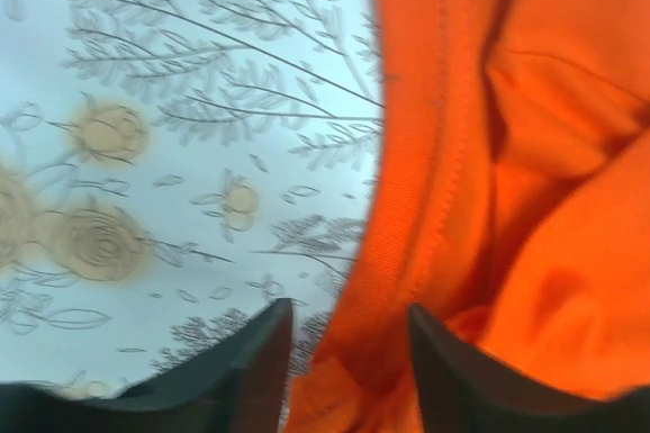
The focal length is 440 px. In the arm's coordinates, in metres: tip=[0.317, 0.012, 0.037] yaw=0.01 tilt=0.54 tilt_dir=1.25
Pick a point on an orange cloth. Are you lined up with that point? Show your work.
Orange cloth: pixel (545, 213)
Going straight down, the gripper lands at: (335, 281)
Offset right in the picture ~ 0.078 m
Offset up in the picture ~ 0.026 m
Picture right, in the arm's axes = (cos(yaw), sin(yaw)) = (cos(0.01), sin(0.01)) = (1.000, 0.010)
Picture up, in the arm's axes = (-sin(yaw), cos(yaw)) = (-0.010, 1.000)
Move = offset right * picture right + offset up * picture up = 0.078 * (1.000, 0.010) + 0.026 * (-0.010, 1.000) = (0.078, 0.027) m
Target = tip + move = (0.317, 0.012) + (0.078, 0.027) = (0.395, 0.039) m
Length of the move = sqrt(0.078**2 + 0.027**2) = 0.083 m
Lined up (within 0.02 m)? 0.083 >= 0.02, so no
